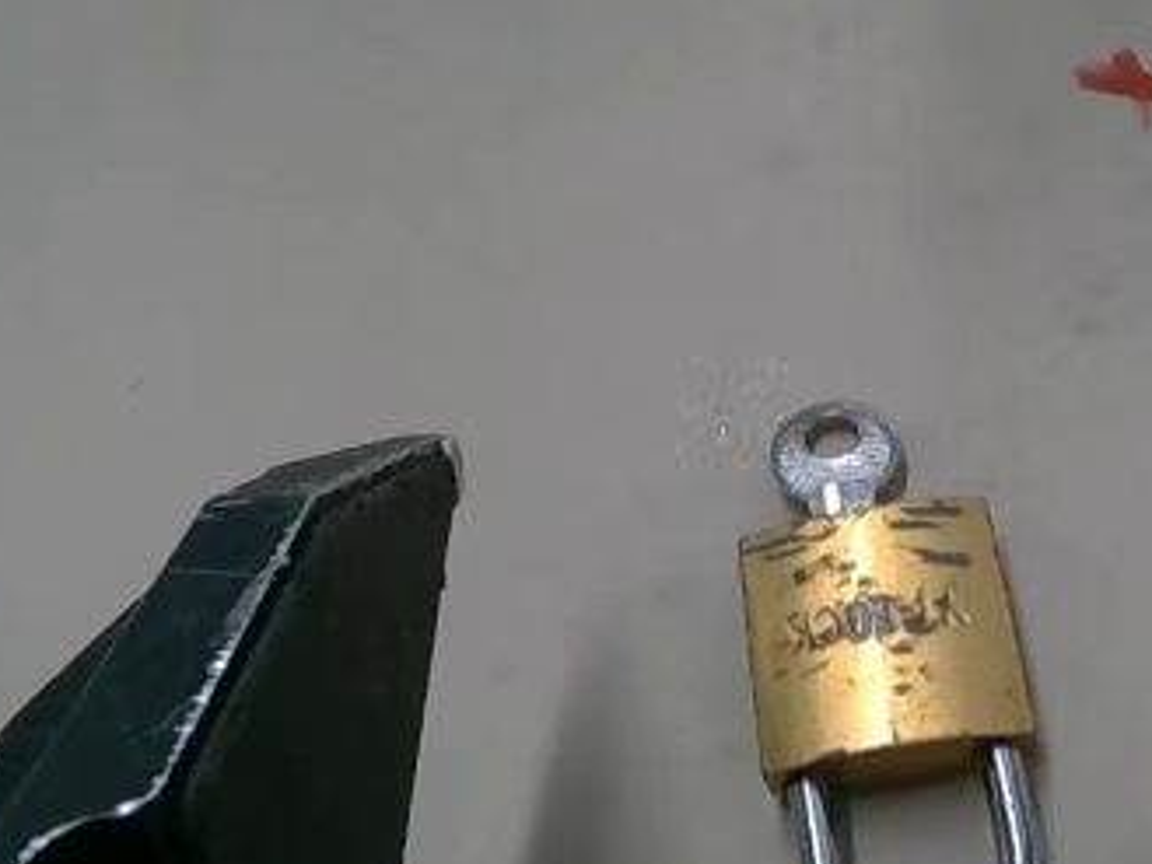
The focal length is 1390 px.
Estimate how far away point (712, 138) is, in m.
0.16
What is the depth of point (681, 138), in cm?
16.1
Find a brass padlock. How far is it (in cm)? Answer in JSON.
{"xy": [884, 648], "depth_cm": 11.3}
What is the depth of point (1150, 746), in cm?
11.4
